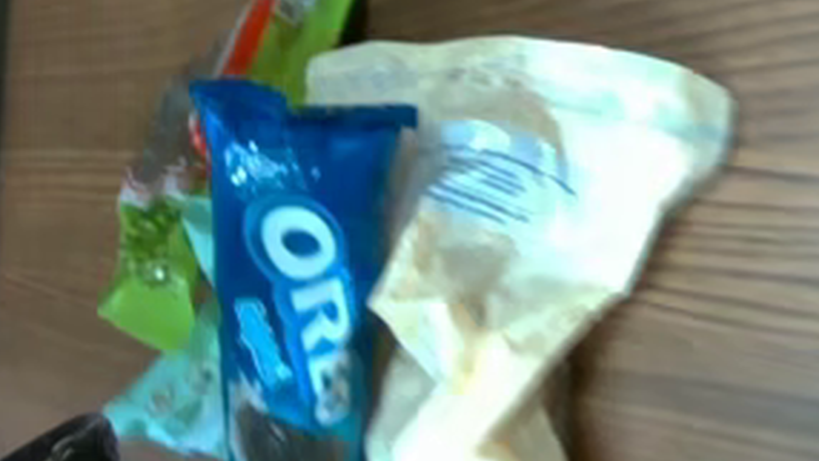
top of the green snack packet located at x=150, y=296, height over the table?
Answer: 68 mm
